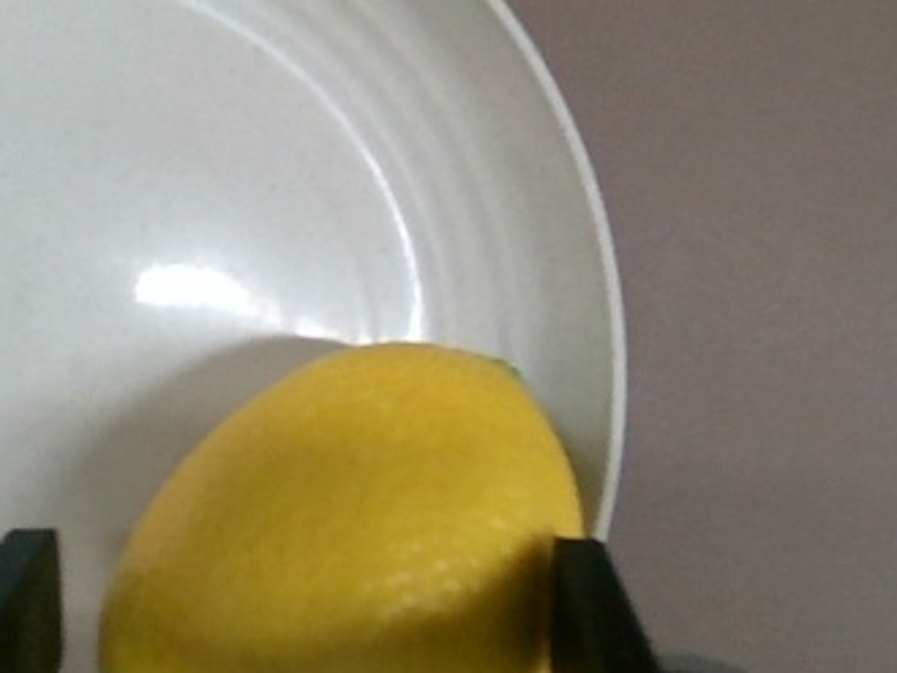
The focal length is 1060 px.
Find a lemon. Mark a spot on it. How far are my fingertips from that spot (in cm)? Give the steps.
Where the fingertips would meet: pixel (302, 607), depth ~ 16.4 cm
Lemon: pixel (325, 611), depth ~ 13.9 cm
Ahead = object depth - fingertip depth = 13.9 - 16.4 = -2.5 cm
Right of the fingertips ~ 0.5 cm
Down from the fingertips ~ -0.9 cm
Straight-line distance = sqrt(ahead**2 + right**2 + down**2) = sqrt((-2.5)**2 + 0.5**2 + (-0.9)**2) = 2.7 cm
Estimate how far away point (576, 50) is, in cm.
21.8
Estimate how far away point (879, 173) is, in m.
0.25
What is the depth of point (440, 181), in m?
0.20
